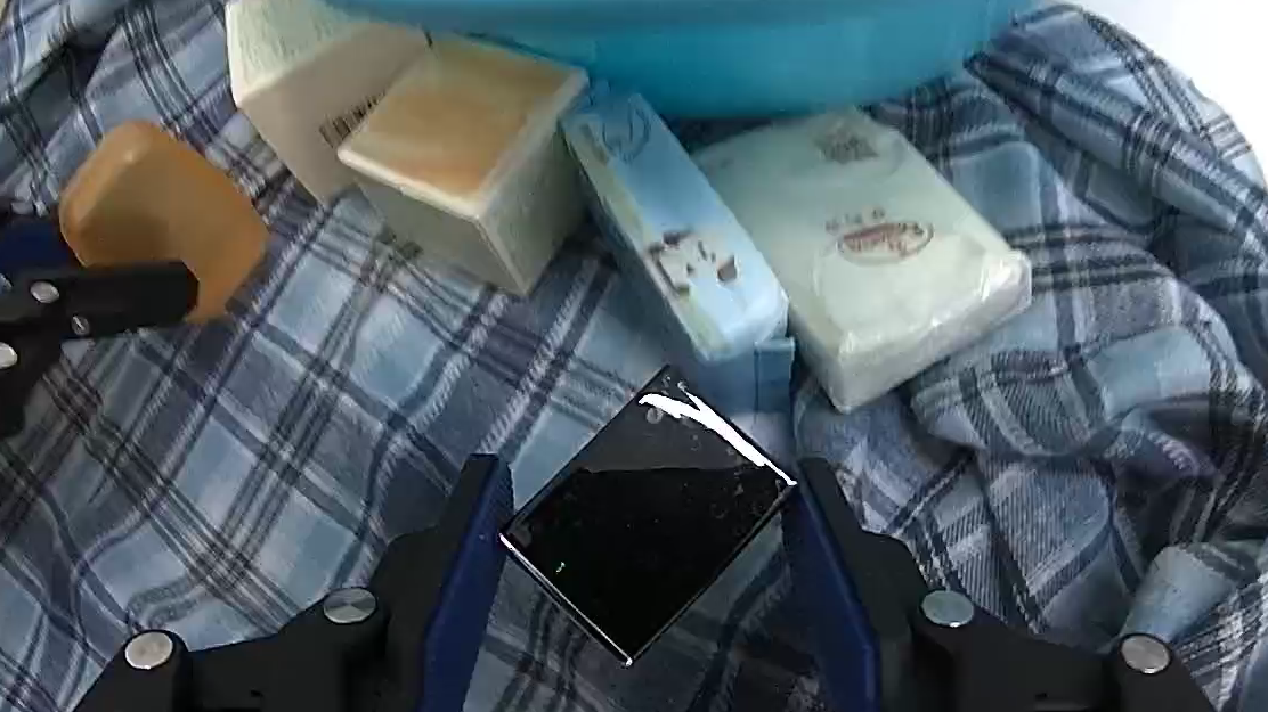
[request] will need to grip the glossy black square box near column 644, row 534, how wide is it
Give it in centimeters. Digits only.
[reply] 4.1
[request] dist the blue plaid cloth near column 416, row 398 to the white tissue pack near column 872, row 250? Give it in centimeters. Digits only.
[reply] 11.8
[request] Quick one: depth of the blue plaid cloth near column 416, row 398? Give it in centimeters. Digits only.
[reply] 17.6
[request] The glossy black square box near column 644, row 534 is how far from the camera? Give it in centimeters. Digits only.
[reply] 10.9
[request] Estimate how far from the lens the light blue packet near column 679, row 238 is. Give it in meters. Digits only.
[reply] 0.147
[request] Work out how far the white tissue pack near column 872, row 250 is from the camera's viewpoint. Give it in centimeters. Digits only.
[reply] 14.3
